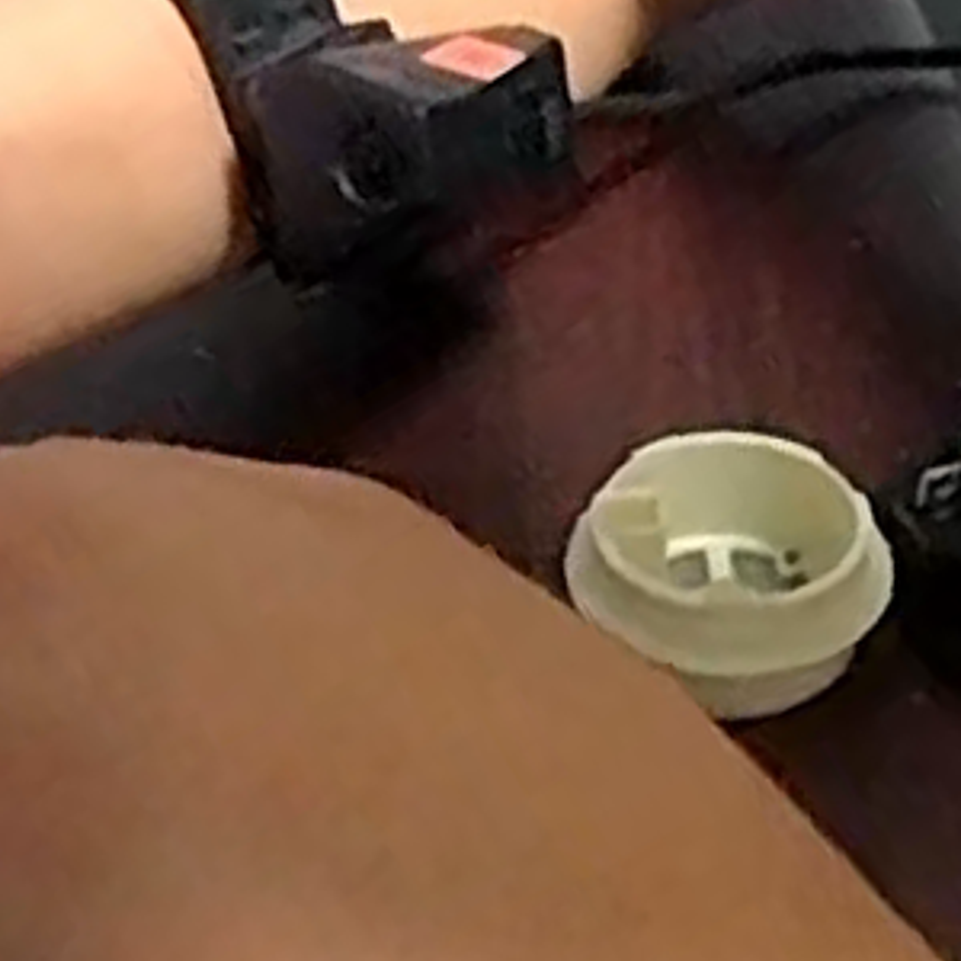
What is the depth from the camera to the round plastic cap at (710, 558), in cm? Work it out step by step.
Edges: (611, 473), (851, 663)
True span parallel to the image plane ≈ 4.7 cm
Apparent span = √((851 − 611)² + (663 − 473)²) = 306 px
Focal length ≈ 1840 px
Distance = focal length × true span ÷ apparent span = 1840 × 4.7 ÷ 306 = 28.3 cm
